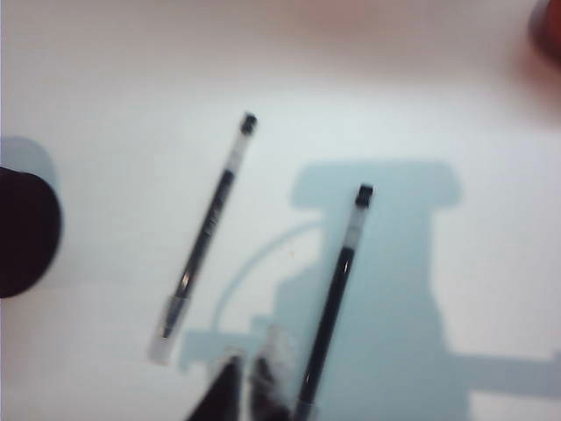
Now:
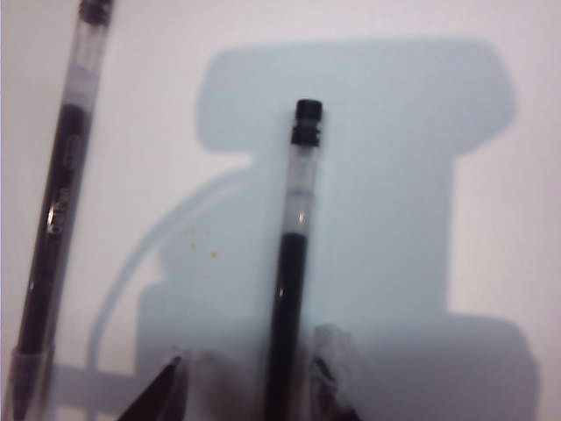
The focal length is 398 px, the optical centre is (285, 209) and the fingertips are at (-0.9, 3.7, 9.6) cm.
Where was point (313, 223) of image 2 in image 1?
[359, 245]
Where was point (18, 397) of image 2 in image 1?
[168, 321]
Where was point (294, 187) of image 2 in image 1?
[353, 225]
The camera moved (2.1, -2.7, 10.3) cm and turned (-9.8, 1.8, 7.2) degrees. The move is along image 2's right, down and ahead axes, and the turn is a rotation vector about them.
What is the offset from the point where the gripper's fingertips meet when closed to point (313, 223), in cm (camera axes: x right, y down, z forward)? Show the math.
Same point in image 1: (359, 245)
Lens distortion: small
Corrected for the turn = (359, 245) rotated by (9.8, -1.8, -7.2) degrees = (346, 168)
Shift in y = 168 - 223 = -55 px
Pixels from centre = 168 - 209 = -41 px
Depth = (focal length * move down - pixels from centre * move ahead) / shift = (398 * (-2.7) - (-41) * 10.3) / (-55) = (-1074.6 - (-422.3)) / (-55) = -652.3 / (-55) = 11.9 cm
Right of the camera = (x - centre x) * depth / focal length = (313 - 285) * 11.9 / 398 = 0.8 cm
Down from the camera = (y - centre y) * depth / focal length = (223 - 209) * 11.9 / 398 = 0.4 cm
Offset = (right, down, depth) - fingertips = (0.8, 0.4, 11.9) - (-0.9, 3.7, 9.6) = (1.7, -3.3, 2.3) cm
Would the fingertips close on that exact spot? no
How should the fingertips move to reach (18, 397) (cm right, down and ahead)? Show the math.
Same point in image 1: (168, 321)
Lens distortion: small
Corrected for the turn = (168, 321) rotated by (9.8, -1.8, -7.2) degrees = (169, 265)
Shift in x = 169 - 18 = 151 px
Pixels from centre = 169 - 285 = -116 px
Depth = (focal length * move right - pixels from centre * move ahead) / shift = (398 * 2.1 - (-116) * 10.3) / 151 = (835.8 - (-1194.8)) / 151 = 2030.6 / 151 = 13.4 cm
Right of the camera = (x - centre x) * depth / focal length = (18 - 285) * 13.4 / 398 = -9.0 cm
Down from the camera = (y - centre y) * depth / focal length = (397 - 209) * 13.4 / 398 = 6.3 cm
Offset = (right, down, depth) - fingertips = (-9.0, 6.3, 13.4) - (-0.9, 3.7, 9.6) = (-8.1, 2.6, 3.8) cm
Would the fingertips close on that exact spot? no
